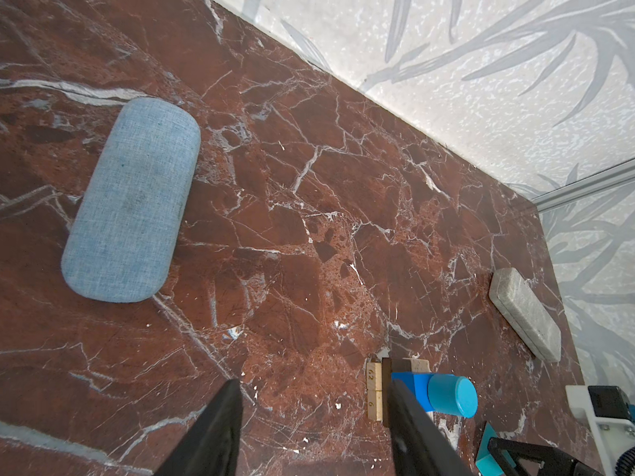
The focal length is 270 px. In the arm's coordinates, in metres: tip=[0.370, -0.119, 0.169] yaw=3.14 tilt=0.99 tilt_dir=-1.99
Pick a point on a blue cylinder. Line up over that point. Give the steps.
Blue cylinder: pixel (453, 396)
Going straight down, the gripper lands at: (211, 380)
Gap right in the picture ≈ 0.180 m
Gap up in the picture ≈ -0.014 m
Picture right, in the arm's axes = (cos(yaw), sin(yaw)) = (cos(3.14), sin(3.14)) = (-1.000, 0.002)
Picture up, in the arm's axes = (-sin(yaw), cos(yaw)) = (-0.002, -1.000)
Move = gap right × picture right + gap up × picture up = 0.180 × (-1.000, 0.002) + (-0.014) × (-0.002, -1.000) = (-0.180, 0.014) m
New position = tip + move = (0.370, -0.119) + (-0.180, 0.014) = (0.190, -0.105) m
Distance to move = √((-0.180)² + 0.014²) = 0.181 m
Lined up before moving (within 0.02 m)? 0.181 ≥ 0.02, so no
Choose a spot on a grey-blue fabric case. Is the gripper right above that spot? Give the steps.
Grey-blue fabric case: pixel (121, 241)
Going straight down, the gripper lands at: (211, 380)
Gap right in the picture ≈ -0.077 m
Gap up in the picture ≈ 0.083 m
Picture right, in the arm's axes = (cos(yaw), sin(yaw)) = (cos(3.14), sin(3.14)) = (-1.000, 0.002)
Picture up, in the arm's axes = (-sin(yaw), cos(yaw)) = (-0.002, -1.000)
Move = gap right × picture right + gap up × picture up = -0.077 × (-1.000, 0.002) + 0.083 × (-0.002, -1.000) = (0.077, -0.083) m
New position = tip + move = (0.370, -0.119) + (0.077, -0.083) = (0.447, -0.202) m
Distance to move = √(0.077² + (-0.083)²) = 0.113 m
Lined up (within 0.02 m)? 0.113 ≥ 0.02, so no
